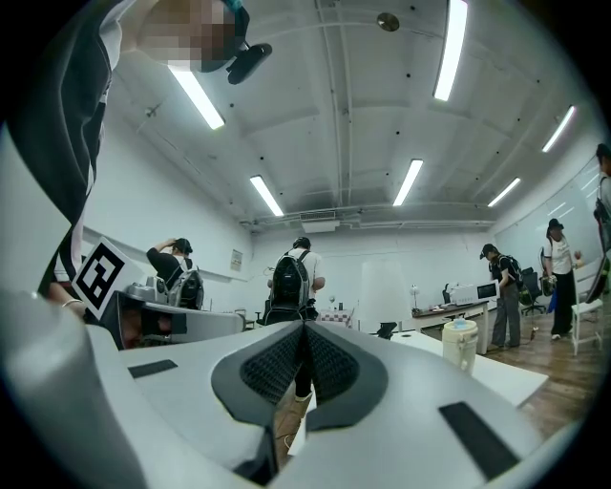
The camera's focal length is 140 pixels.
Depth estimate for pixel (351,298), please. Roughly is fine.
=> Its depth is about 338 cm.
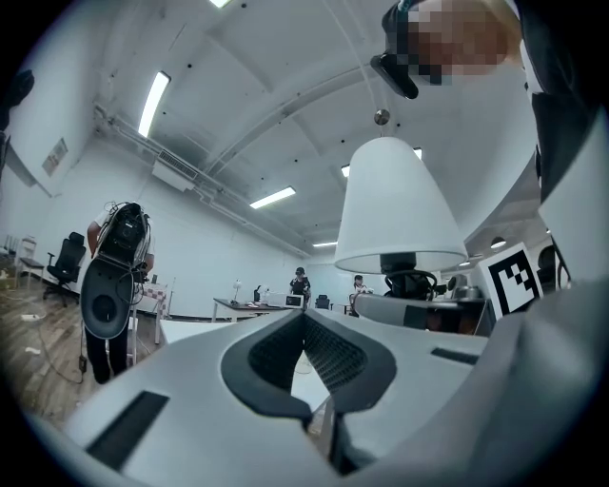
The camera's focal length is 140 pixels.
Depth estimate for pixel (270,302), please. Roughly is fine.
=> Its depth is about 233 cm.
